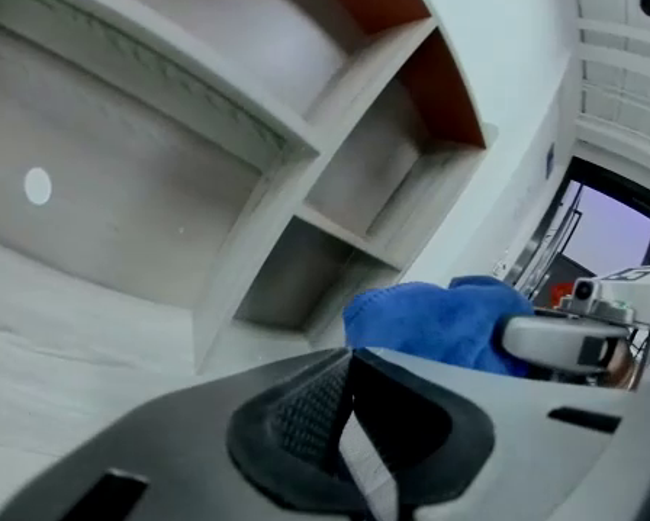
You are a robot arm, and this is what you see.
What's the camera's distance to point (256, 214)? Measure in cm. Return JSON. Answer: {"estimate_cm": 26.8}
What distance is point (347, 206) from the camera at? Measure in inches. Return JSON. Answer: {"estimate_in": 16.3}
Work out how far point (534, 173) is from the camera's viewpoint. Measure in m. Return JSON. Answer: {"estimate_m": 0.854}
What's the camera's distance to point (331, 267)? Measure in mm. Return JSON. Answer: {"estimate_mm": 477}
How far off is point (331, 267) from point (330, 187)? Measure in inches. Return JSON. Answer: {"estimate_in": 7.0}
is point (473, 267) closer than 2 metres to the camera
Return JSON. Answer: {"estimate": true}
